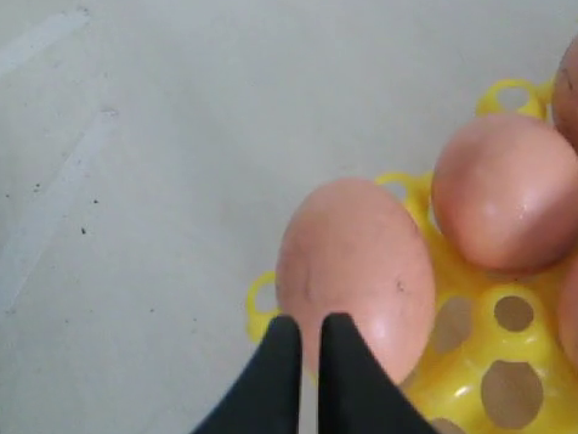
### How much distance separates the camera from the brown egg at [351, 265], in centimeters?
13.9 centimeters

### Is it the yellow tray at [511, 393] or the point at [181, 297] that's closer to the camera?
the yellow tray at [511, 393]

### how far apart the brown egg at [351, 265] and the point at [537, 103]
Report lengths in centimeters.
8.4 centimeters

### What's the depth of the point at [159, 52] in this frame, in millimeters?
292 millimeters

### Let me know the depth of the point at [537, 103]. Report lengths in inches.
7.0 inches

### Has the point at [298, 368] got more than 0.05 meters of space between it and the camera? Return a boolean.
true

